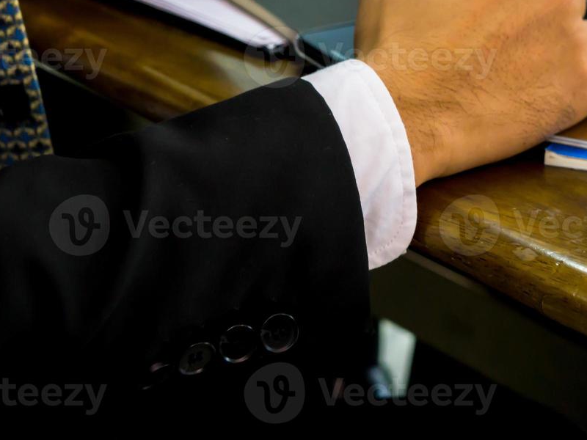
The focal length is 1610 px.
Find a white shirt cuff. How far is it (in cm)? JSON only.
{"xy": [373, 155], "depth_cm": 74.8}
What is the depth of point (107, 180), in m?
0.736
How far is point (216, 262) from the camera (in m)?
0.731
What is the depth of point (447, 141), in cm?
75.7
